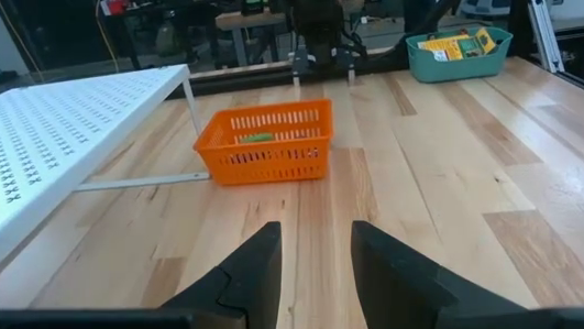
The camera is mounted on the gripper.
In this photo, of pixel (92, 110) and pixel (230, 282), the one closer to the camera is pixel (230, 282).
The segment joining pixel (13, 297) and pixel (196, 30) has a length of 360.6 cm.
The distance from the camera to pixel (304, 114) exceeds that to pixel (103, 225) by 7.8 cm.
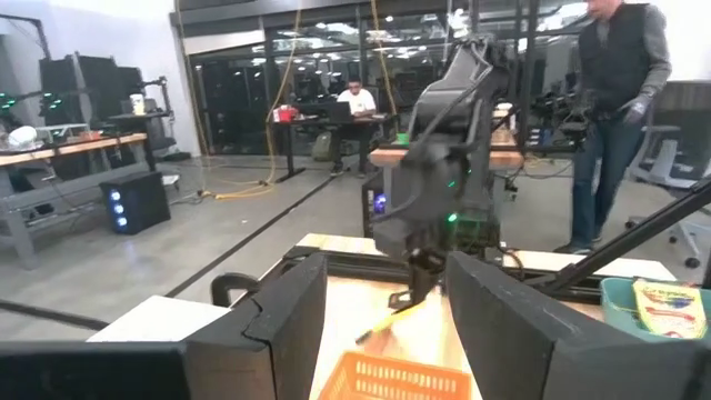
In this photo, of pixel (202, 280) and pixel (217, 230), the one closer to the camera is pixel (202, 280).
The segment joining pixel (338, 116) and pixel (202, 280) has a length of 273.9 cm.
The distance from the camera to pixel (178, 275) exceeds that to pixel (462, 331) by 246.6 cm.
